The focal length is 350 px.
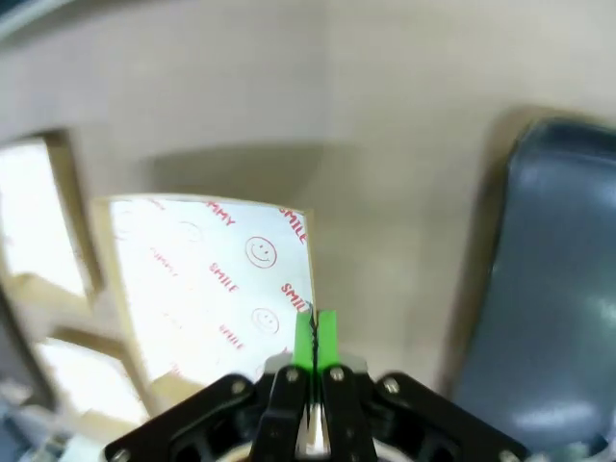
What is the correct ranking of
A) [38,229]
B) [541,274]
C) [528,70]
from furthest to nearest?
[38,229] → [541,274] → [528,70]

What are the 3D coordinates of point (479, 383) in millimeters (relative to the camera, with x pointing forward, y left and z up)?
(251, -144, -122)

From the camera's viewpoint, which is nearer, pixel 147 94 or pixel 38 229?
pixel 147 94

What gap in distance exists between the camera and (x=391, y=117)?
0.182 meters

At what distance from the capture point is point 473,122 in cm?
17.6

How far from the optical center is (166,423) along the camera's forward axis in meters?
0.081

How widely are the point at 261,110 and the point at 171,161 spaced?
0.226 feet

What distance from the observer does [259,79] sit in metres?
0.181

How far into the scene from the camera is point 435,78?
0.553ft

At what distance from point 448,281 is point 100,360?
0.320 metres

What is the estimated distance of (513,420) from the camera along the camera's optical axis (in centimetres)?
26.9

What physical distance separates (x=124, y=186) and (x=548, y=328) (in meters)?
0.336

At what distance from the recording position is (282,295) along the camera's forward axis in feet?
0.573

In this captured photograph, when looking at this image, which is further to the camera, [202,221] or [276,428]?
[202,221]

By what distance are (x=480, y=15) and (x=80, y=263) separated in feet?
1.074

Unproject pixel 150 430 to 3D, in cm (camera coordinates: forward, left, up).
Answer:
(7.7, 4.3, -5.2)

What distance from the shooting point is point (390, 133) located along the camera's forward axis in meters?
0.186

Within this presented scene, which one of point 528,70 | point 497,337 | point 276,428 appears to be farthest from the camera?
point 497,337

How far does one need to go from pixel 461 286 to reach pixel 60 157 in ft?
0.997

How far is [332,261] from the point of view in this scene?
0.739ft

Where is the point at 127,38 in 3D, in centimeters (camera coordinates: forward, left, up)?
(17.7, 11.7, 12.9)

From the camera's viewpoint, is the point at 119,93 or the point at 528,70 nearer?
the point at 528,70

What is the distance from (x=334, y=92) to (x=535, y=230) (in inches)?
6.04
